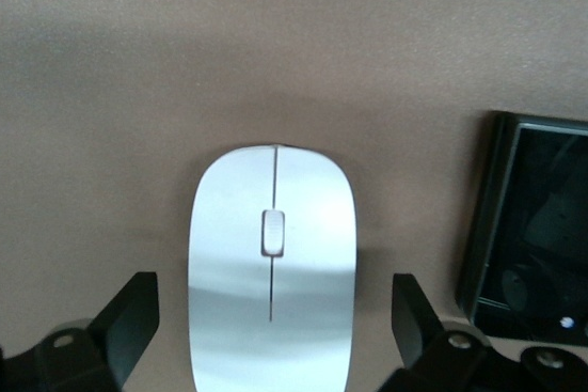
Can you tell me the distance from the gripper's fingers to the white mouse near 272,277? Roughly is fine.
3 centimetres
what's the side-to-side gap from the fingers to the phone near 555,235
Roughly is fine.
right by 10 centimetres
